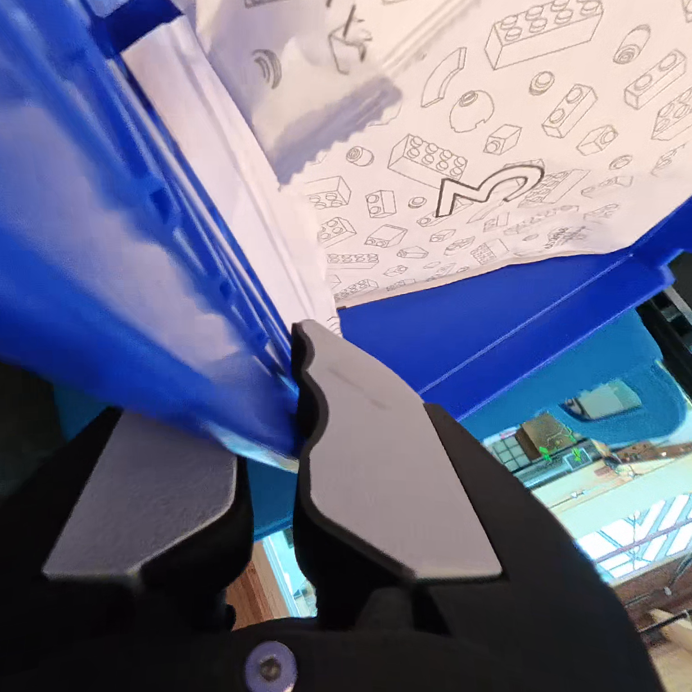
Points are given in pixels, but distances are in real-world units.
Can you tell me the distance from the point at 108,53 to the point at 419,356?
19.1cm

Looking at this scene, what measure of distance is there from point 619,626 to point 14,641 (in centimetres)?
7.6

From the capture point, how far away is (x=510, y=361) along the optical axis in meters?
0.254

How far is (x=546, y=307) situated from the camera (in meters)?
0.267

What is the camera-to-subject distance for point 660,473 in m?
5.541

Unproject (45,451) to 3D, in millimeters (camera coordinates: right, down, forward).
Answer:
(-243, 85, 331)

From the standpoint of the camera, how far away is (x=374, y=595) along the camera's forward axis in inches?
2.39

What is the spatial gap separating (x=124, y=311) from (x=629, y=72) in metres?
0.190

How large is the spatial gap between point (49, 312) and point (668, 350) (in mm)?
1063

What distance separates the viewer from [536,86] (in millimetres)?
161

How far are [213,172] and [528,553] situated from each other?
0.106 m

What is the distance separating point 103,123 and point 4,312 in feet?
0.129

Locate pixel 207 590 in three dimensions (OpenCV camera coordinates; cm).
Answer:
(-2.3, 4.0, 7.1)

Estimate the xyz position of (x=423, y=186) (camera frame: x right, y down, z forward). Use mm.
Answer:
(27, -59, 177)

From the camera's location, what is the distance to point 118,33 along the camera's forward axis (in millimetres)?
90

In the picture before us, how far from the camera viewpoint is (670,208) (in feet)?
0.807

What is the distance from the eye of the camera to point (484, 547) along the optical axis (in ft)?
0.229

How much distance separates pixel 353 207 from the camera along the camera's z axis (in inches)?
6.74
